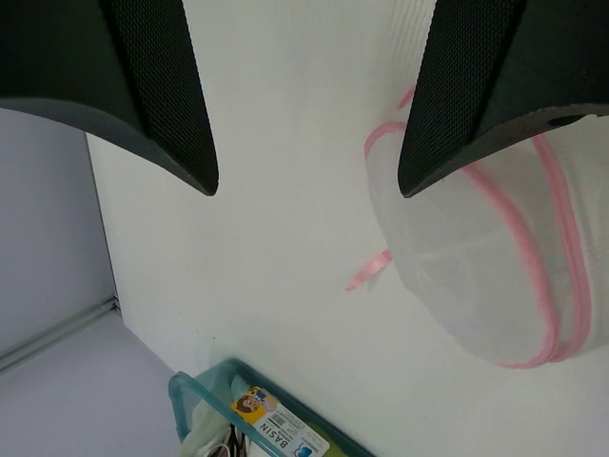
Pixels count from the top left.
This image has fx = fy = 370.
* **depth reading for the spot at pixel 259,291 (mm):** 450
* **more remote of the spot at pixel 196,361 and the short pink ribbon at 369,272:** spot at pixel 196,361
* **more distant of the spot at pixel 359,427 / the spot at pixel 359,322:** spot at pixel 359,427
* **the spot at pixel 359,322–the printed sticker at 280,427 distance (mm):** 182
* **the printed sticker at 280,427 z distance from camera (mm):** 441
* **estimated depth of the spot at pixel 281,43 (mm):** 296
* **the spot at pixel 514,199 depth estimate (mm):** 175
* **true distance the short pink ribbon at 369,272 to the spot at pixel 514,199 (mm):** 170
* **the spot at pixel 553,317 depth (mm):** 182
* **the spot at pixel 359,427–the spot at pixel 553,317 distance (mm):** 321
